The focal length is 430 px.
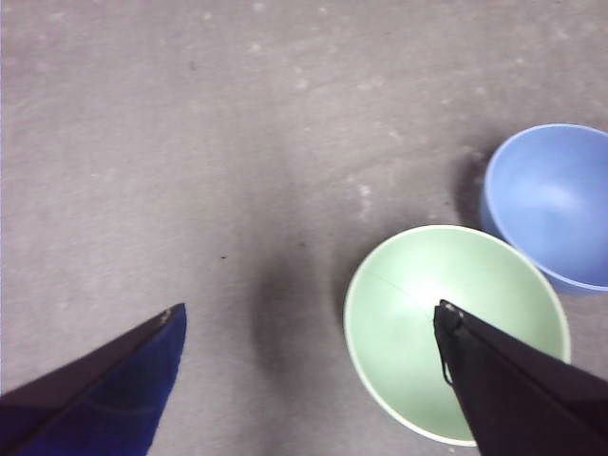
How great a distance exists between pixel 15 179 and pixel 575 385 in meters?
0.53

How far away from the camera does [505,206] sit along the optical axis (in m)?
0.41

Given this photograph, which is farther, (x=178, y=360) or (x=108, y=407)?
(x=178, y=360)

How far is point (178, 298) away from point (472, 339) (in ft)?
1.11

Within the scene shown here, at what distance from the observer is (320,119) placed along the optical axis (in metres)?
0.48

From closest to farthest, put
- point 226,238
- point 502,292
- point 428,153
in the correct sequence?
point 502,292
point 226,238
point 428,153

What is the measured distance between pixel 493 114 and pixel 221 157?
0.30 m

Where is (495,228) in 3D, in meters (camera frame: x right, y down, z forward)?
(0.143, 0.000, 0.337)

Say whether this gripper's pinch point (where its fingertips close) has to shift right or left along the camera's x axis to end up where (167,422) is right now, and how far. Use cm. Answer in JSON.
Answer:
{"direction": "left", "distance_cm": 2.6}

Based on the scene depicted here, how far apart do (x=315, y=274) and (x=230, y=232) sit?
0.307 feet

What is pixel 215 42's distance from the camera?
54.0cm

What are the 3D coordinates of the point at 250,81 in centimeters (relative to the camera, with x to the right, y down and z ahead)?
(-7.2, -17.4, 50.9)

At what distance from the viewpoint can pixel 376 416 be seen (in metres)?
0.34

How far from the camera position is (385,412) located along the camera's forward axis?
0.34 metres

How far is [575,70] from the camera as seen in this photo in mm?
505

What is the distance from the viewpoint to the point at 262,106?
0.49 metres

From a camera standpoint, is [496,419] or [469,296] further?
[469,296]

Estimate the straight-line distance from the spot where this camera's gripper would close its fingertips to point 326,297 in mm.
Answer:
256

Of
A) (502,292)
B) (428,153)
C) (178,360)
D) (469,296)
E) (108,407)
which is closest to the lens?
(108,407)

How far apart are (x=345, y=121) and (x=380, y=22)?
16.8 cm

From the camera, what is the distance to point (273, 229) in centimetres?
41.8

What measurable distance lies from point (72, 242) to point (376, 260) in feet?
0.96

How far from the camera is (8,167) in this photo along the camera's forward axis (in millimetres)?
459

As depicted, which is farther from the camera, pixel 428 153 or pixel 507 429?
pixel 428 153

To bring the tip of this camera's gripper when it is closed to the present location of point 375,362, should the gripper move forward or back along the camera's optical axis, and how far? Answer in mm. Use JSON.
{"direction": "forward", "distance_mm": 181}

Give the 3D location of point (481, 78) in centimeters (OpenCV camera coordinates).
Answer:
(19.7, -17.4, 50.3)

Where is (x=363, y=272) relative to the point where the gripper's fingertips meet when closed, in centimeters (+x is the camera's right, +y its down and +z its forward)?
(3.8, 0.5, 18.4)
